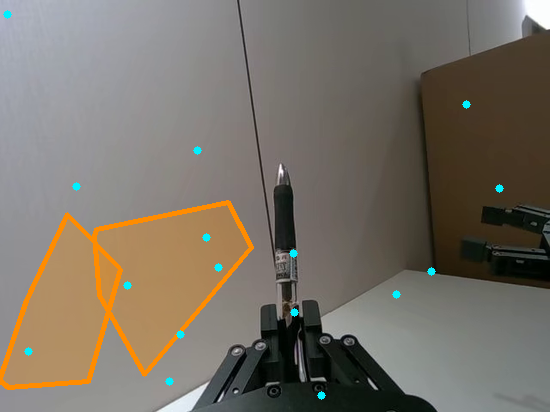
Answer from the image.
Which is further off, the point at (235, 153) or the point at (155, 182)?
The point at (235, 153)
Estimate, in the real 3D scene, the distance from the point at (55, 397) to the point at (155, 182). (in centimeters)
28cm
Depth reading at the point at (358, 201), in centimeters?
76cm
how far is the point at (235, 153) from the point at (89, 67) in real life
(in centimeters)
23cm
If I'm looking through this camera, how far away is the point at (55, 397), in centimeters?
39cm
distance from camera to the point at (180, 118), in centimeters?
49cm
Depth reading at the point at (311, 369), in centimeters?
14cm
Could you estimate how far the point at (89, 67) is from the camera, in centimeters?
42cm
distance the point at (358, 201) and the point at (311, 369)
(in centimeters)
64cm
